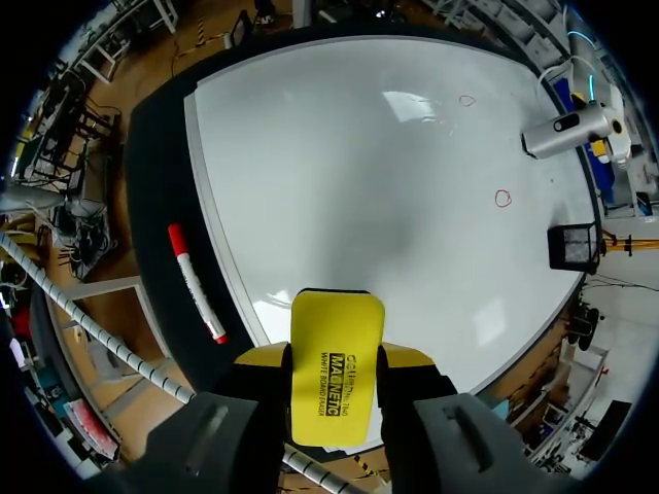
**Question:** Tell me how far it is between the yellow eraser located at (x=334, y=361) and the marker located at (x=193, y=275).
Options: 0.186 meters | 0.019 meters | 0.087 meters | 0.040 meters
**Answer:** 0.186 meters

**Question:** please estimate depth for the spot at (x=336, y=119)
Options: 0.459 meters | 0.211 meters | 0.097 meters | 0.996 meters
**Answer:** 0.211 meters

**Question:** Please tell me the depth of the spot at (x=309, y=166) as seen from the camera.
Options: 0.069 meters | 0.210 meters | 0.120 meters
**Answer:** 0.210 meters

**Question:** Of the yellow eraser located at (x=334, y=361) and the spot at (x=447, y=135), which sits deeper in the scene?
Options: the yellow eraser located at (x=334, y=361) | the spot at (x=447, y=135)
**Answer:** the spot at (x=447, y=135)

